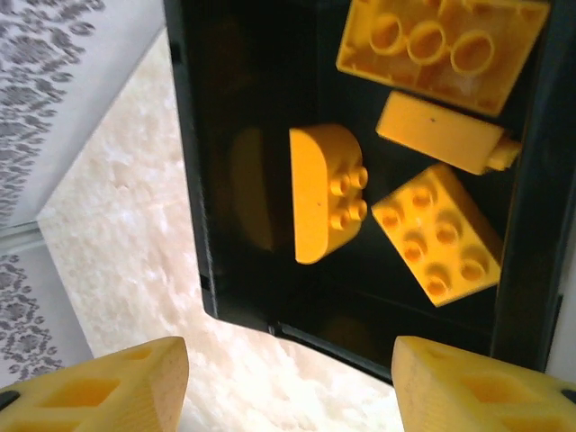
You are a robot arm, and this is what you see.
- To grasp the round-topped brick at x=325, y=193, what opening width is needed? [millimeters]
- 34 mm
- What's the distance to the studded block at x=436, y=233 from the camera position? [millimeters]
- 136 mm
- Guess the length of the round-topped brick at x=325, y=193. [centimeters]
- 5.9 cm
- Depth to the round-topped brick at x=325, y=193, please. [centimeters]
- 15.4 cm
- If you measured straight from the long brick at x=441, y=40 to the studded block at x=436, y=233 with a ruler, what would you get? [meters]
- 0.067 m
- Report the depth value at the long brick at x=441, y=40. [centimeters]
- 11.1 cm
